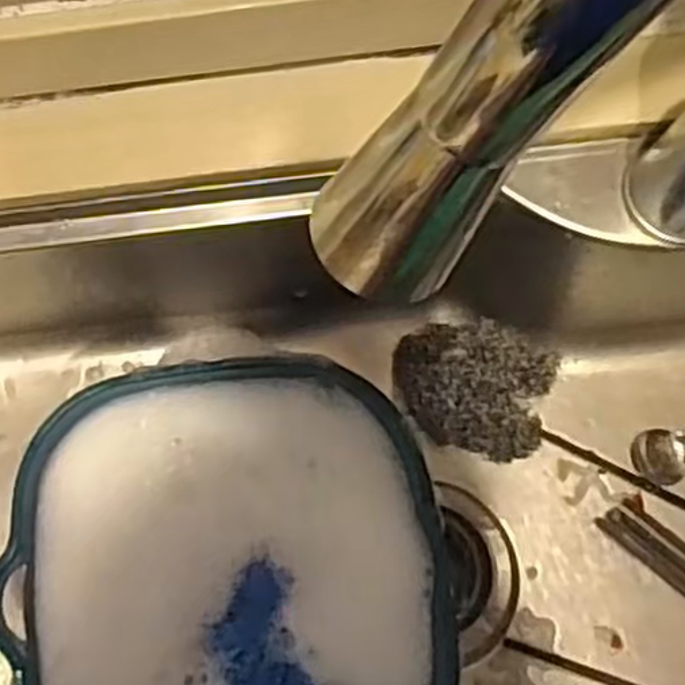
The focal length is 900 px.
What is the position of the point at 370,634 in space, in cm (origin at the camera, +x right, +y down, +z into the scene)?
(1.4, 17.1, 56.3)

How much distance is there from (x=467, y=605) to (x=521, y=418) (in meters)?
0.131

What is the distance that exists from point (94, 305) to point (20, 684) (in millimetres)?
256

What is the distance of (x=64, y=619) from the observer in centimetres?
54.0

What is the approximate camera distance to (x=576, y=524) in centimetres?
64.4

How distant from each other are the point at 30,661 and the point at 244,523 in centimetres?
14.5

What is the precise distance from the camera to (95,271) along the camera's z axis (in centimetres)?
65.6

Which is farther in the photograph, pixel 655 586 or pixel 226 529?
pixel 655 586

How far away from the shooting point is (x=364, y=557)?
1.871ft

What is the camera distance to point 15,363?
2.100 ft

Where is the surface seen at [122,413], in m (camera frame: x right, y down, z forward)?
(-0.139, 0.044, 0.560)

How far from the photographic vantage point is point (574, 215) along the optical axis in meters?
0.498

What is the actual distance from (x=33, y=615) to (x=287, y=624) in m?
0.151

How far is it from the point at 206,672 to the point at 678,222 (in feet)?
1.225

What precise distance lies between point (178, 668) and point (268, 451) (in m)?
0.136

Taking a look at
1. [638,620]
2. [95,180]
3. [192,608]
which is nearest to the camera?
[95,180]

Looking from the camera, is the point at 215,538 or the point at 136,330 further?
the point at 136,330

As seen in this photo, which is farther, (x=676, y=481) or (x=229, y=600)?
(x=676, y=481)

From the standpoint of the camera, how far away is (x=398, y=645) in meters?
0.560

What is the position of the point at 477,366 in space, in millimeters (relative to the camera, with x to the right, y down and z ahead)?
(91, 14, 635)

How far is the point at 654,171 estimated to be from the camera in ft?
1.580

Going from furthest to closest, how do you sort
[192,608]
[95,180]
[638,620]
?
1. [638,620]
2. [192,608]
3. [95,180]

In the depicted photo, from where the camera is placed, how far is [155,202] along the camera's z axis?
0.500m
